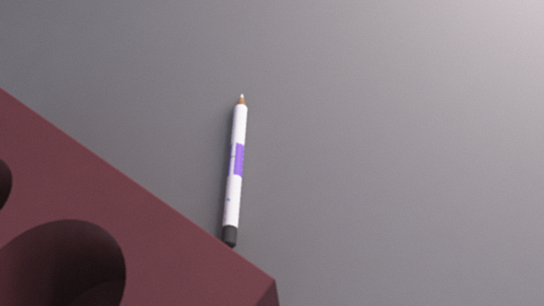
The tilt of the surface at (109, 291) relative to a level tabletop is 0°.
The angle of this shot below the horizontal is 54°.
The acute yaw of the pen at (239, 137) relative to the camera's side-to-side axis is 88°.
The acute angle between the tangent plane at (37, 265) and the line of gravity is 0°.
